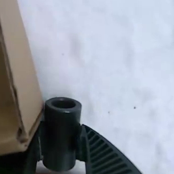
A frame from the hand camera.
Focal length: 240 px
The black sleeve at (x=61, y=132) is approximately 1.9cm in width.
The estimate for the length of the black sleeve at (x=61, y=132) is 3.8cm.
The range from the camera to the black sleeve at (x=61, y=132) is 11.4cm.
